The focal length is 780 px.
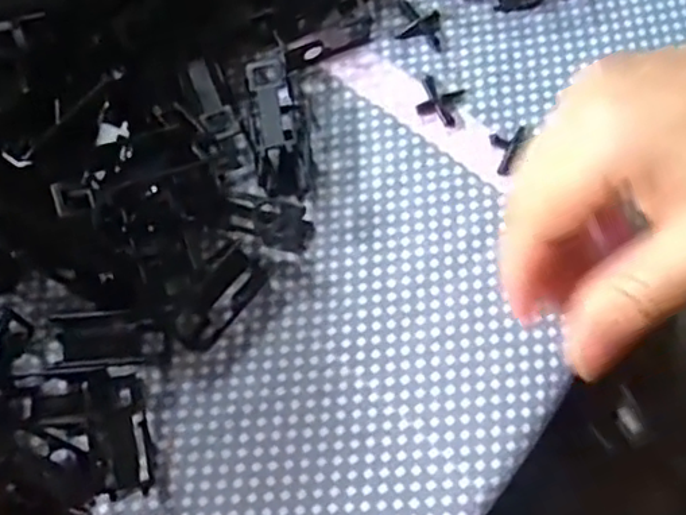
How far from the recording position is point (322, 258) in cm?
28.6

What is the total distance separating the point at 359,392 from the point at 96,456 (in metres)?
0.09

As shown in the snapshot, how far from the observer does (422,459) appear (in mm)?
258

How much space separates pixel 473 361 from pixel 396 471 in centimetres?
4.5

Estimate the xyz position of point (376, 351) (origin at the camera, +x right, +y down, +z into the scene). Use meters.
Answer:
(0.012, 0.033, 0.272)

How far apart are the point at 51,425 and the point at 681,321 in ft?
1.82

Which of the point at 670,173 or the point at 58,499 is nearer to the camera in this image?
the point at 670,173

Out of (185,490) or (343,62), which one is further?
(343,62)

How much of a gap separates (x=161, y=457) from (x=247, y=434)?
29 mm

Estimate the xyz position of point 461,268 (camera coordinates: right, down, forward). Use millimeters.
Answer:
(43, 4, 281)

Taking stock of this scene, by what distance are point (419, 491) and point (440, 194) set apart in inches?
4.23

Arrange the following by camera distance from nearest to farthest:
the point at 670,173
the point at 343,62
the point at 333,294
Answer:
the point at 670,173 → the point at 333,294 → the point at 343,62

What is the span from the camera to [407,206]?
0.959 ft

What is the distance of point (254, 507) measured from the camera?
256 millimetres

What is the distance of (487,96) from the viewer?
30.6 centimetres

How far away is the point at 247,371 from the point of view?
272 mm

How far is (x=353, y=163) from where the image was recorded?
0.983ft

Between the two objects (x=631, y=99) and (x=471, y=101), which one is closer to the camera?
(x=631, y=99)

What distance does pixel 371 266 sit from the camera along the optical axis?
0.28 m

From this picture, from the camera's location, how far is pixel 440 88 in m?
0.31

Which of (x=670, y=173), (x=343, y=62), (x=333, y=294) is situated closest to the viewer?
(x=670, y=173)

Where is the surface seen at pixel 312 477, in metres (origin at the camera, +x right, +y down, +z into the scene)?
(-0.010, 0.072, 0.258)

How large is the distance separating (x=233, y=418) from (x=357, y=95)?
13.4 centimetres
